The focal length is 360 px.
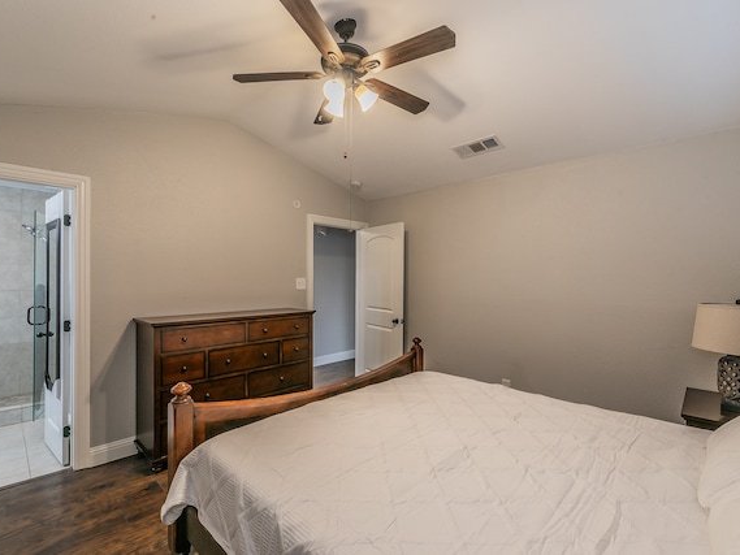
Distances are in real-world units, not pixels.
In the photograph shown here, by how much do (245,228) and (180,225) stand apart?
1.93ft

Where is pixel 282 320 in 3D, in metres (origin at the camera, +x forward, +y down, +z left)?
(3.12, 0.37, 0.76)

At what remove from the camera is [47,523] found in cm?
192

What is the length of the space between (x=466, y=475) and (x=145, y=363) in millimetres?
2347

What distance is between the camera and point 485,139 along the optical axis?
2.96m

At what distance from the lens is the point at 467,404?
1.91m

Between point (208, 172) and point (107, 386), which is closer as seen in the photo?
point (107, 386)

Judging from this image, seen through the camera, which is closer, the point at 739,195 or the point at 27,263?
the point at 739,195

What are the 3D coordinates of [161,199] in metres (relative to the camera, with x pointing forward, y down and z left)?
(2.82, -0.62, 1.66)

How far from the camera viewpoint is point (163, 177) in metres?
2.83

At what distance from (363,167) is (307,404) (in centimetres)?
259

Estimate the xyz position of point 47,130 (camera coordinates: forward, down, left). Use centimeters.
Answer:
(231, -97, 213)

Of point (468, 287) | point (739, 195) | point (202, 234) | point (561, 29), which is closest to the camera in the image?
point (561, 29)

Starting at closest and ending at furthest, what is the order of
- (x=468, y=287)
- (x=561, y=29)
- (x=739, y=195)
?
(x=561, y=29) → (x=739, y=195) → (x=468, y=287)

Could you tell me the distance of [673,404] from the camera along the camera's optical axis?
2611 mm

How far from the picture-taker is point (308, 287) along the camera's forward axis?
3.89 meters

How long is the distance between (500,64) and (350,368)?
14.1 ft

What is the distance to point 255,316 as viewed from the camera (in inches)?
115

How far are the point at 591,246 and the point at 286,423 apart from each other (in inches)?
105

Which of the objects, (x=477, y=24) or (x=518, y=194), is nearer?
(x=477, y=24)

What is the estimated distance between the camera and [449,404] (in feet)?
6.20

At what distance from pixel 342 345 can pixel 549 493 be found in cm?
486

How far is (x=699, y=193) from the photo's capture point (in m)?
2.52
